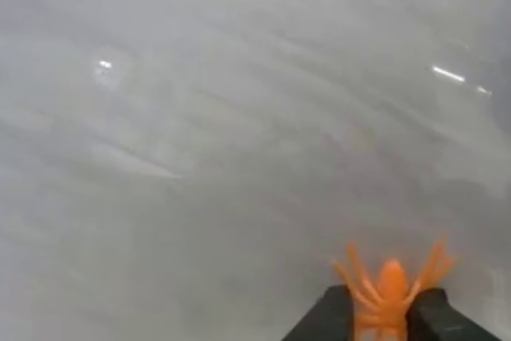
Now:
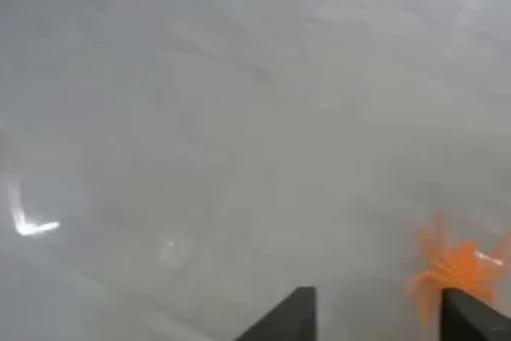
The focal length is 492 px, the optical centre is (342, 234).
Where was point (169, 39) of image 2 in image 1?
out of view
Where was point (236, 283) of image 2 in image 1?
[73, 305]
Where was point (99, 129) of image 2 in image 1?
out of view
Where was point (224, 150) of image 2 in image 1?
[22, 130]
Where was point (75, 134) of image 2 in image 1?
out of view
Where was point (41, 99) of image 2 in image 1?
out of view
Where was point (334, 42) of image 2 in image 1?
out of view
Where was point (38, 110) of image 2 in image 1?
out of view
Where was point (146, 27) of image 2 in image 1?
out of view
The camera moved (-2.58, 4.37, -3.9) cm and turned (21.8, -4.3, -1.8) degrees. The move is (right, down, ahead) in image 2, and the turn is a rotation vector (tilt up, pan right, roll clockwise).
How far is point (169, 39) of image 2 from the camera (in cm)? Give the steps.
In image 1: out of view, so can't triangulate
Estimated depth ≈ 16.1 cm
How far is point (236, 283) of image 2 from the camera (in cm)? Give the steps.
In image 1: (73, 305)
Lens distortion: small
Without the rotation = (73, 305) rotated by (-21.8, 4.3, 1.8) degrees = (82, 501)
Shift in y = 501 - 283 = 218 px
Pixels from centre = 501 - 234 = 267 px
Depth = (focal length · move down - pixels from centre · move ahead) / shift = (492 · 4.37 - 267 · (-3.9)) / 218 = (2150.04 - (-1041.3)) / 218 = 3191.34 / 218 = 14.6 cm
